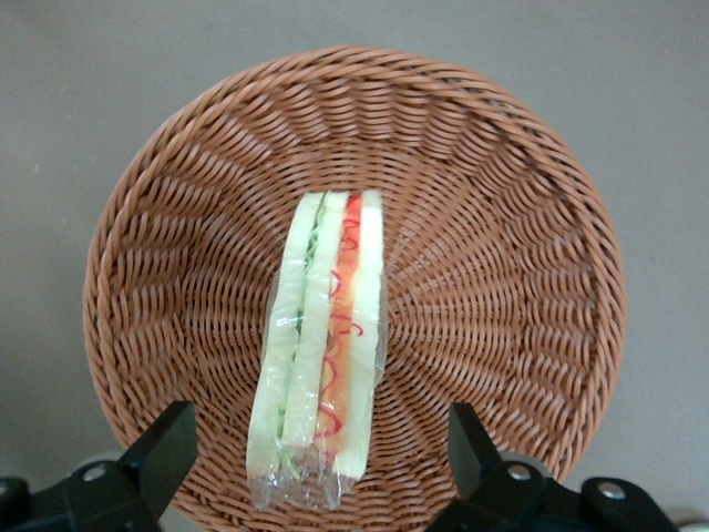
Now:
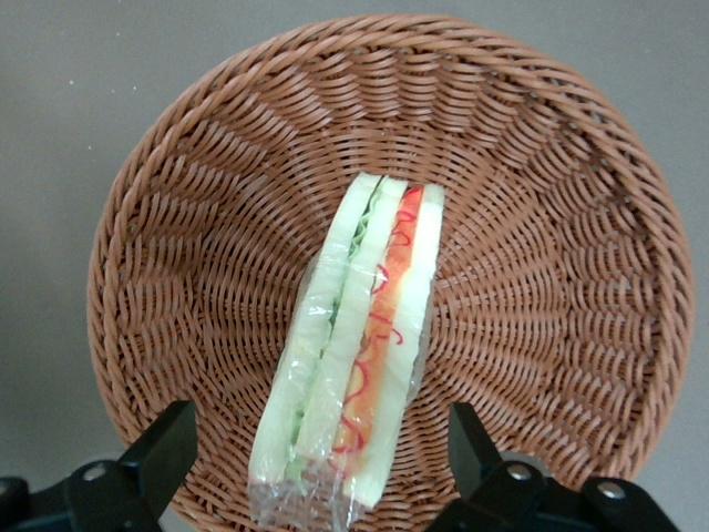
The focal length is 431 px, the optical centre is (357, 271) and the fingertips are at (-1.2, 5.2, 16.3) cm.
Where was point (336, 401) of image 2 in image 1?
[308, 393]
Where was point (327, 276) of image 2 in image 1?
[287, 290]
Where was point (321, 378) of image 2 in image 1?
[294, 377]
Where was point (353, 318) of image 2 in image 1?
[316, 321]
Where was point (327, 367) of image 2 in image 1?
[297, 367]
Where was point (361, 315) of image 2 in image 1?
[323, 317]
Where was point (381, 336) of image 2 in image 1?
[343, 331]
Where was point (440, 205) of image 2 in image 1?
[379, 208]
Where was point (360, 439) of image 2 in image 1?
[337, 422]
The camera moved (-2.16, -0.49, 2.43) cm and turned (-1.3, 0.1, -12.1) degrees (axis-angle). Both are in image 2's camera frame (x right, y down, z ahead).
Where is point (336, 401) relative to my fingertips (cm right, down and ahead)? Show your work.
Match in image 1: (308, 393)
Lens distortion: small
Without the rotation = (308, 393) rotated by (1.3, -0.1, 12.1) degrees = (284, 370)
Shift in x = 284 - 336 = -52 px
Pixels from centre = 284 - 357 = -73 px
Depth = (focal length * move right - pixels from centre * move ahead) / shift = (431 * (-2.16) - (-73) * 2.43) / (-52) = (-930.96 - (-177.39)) / (-52) = -753.57 / (-52) = 14.5 cm
Right of the camera = (x - centre x) * depth / focal length = (336 - 357) * 14.5 / 431 = -0.7 cm
Down from the camera = (y - centre y) * depth / focal length = (401 - 271) * 14.5 / 431 = 4.4 cm
From the fingertips = (right, down, depth) - fingertips = (-0.7, 4.4, 14.5) - (-1.2, 5.2, 16.3) = (0.5, -0.8, -1.8) cm
Is that point where the fingertips would close? maybe
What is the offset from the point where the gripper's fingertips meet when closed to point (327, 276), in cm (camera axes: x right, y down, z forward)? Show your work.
Match in image 1: (287, 290)
Lens distortion: small
Without the rotation = (287, 290) rotated by (1.3, -0.1, 12.1) degrees = (285, 265)
Shift in x = 285 - 327 = -42 px
Pixels from centre = 285 - 357 = -72 px
Depth = (focal length * move right - pixels from centre * move ahead) / shift = (431 * (-2.16) - (-72) * 2.43) / (-42) = (-930.96 - (-174.96)) / (-42) = -756 / (-42) = 18.0 cm
Right of the camera = (x - centre x) * depth / focal length = (327 - 357) * 18.0 / 431 = -1.3 cm
Down from the camera = (y - centre y) * depth / focal length = (276 - 271) * 18.0 / 431 = 0.2 cm
From the fingertips = (right, down, depth) - fingertips = (-1.3, 0.2, 18.0) - (-1.2, 5.2, 16.3) = (-0.1, -5.0, 1.7) cm
Is that point where the fingertips would close? no
